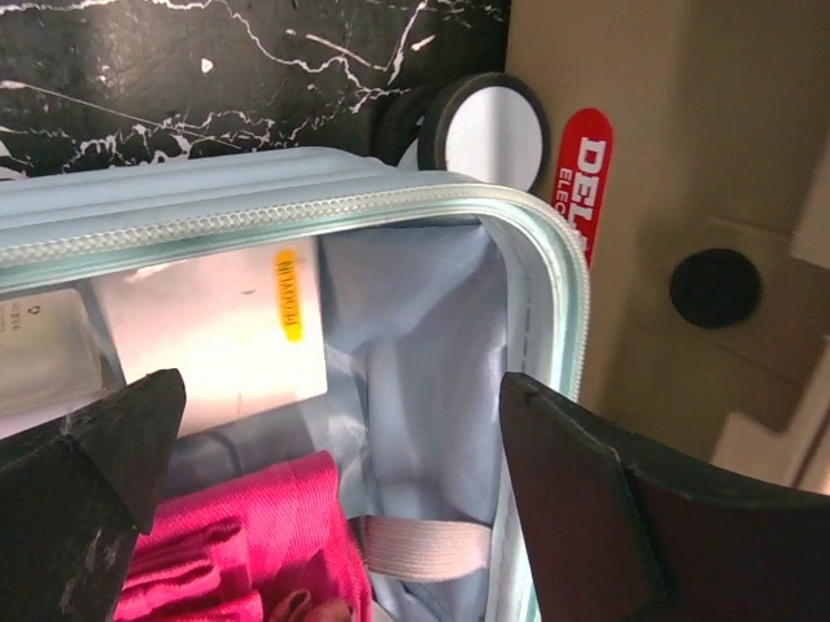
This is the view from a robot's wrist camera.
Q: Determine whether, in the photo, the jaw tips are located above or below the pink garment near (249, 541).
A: above
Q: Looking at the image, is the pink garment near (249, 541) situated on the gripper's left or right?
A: left
